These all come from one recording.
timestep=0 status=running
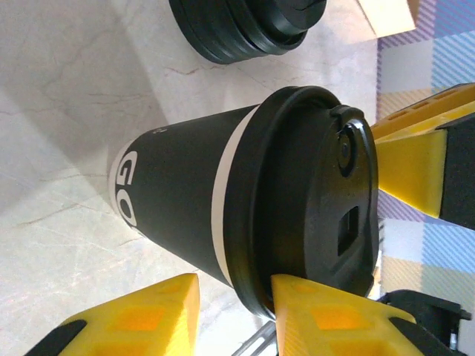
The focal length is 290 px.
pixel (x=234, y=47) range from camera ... 18.6 centimeters
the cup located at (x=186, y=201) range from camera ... 10.0 centimeters
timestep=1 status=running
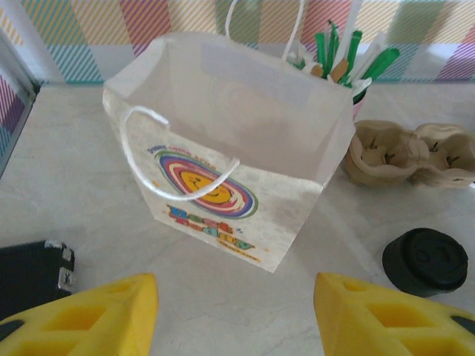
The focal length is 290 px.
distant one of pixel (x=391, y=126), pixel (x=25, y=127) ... Pixel (x=25, y=127)
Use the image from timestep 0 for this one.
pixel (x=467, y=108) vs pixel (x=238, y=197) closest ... Pixel (x=238, y=197)
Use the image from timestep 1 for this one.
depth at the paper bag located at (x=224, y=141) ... 42.9 centimeters
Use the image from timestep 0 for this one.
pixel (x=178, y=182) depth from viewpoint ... 10.5 centimeters
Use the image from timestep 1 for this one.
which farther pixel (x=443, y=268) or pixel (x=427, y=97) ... Pixel (x=427, y=97)
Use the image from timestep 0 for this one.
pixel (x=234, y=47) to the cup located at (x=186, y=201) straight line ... 12.7 centimeters
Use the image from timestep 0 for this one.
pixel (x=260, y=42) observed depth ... 17.5 centimeters
